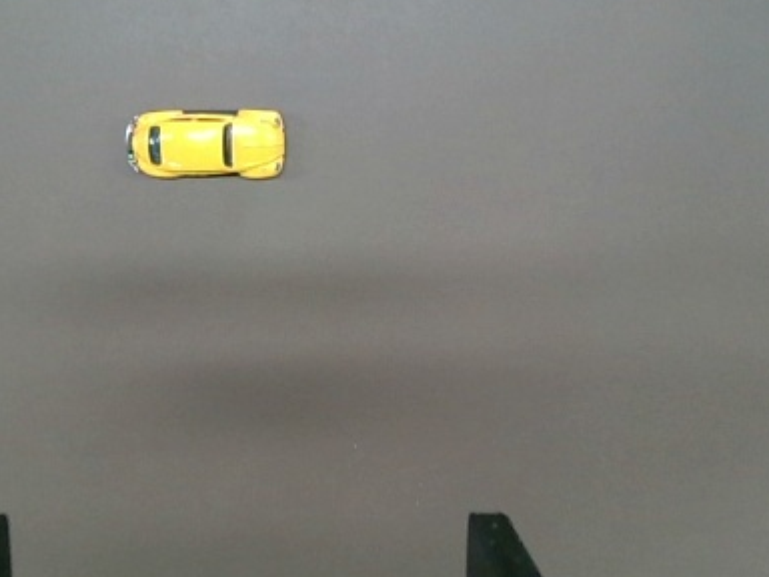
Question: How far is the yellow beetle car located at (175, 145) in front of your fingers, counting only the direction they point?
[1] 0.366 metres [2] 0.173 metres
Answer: [1] 0.366 metres

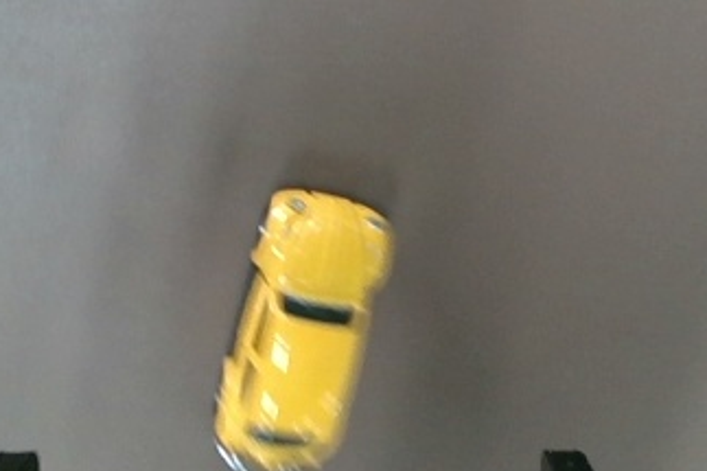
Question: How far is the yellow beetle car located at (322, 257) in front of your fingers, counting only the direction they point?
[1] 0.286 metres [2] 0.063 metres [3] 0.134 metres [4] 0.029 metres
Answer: [3] 0.134 metres

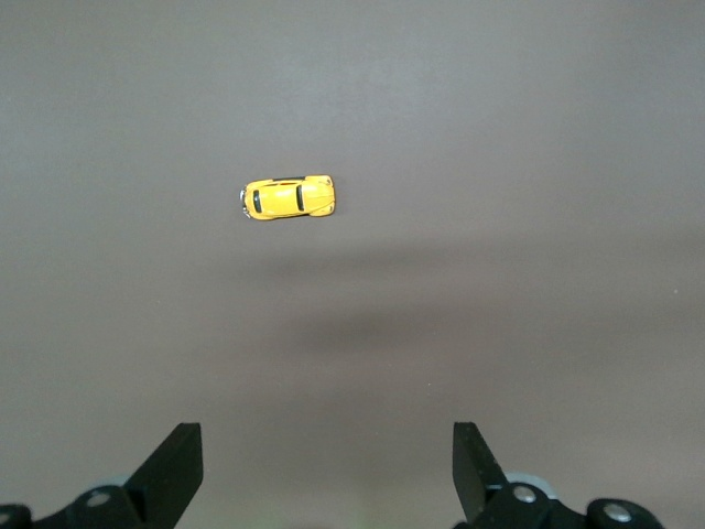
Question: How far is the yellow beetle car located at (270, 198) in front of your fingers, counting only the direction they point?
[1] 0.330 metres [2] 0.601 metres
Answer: [1] 0.330 metres

